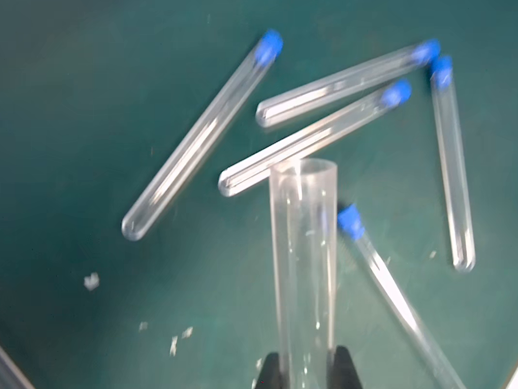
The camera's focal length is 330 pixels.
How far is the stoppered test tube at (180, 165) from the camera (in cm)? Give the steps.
Actual size ≈ 16.3 cm
Edges: (126, 237), (279, 35)
Size in the image = √((279 − 126)² + (237 − 35)²) = 253 px
Distance from the camera = focal length × actual size ÷ size in the image = 330 × 16.3 ÷ 253 = 21.3 cm
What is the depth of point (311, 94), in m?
0.24
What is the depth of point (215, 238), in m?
0.21
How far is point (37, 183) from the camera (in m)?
0.19
